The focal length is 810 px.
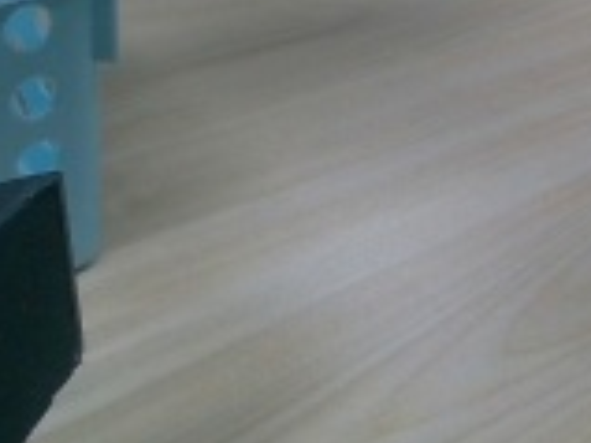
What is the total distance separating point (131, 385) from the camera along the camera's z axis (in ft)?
0.60

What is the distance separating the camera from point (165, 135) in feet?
0.83

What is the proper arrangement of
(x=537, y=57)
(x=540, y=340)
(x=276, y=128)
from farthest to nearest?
(x=537, y=57) > (x=276, y=128) > (x=540, y=340)

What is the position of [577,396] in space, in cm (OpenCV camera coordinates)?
(6.5, 4.0, 18.4)

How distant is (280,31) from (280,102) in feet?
0.17

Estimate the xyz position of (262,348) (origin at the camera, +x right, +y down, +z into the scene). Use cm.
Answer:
(-0.7, 2.9, 19.1)

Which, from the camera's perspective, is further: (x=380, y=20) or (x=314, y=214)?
(x=380, y=20)

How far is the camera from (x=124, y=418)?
0.17 m

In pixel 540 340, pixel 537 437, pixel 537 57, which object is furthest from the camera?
pixel 537 57

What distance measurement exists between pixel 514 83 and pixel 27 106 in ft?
0.61

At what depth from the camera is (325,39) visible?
1.025 ft

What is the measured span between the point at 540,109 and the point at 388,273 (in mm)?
109

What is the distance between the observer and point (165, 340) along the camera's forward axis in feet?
0.63

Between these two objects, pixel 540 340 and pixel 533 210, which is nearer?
pixel 540 340

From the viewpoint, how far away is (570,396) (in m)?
0.18

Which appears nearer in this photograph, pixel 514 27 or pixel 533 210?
pixel 533 210

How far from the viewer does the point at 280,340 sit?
7.62 inches

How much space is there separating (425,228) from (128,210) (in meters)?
0.08

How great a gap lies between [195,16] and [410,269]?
156 mm

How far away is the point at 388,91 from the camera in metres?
0.29

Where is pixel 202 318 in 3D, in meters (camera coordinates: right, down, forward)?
(-0.021, 0.022, 0.198)

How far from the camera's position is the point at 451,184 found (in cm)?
24.5

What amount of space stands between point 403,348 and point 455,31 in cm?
17.8
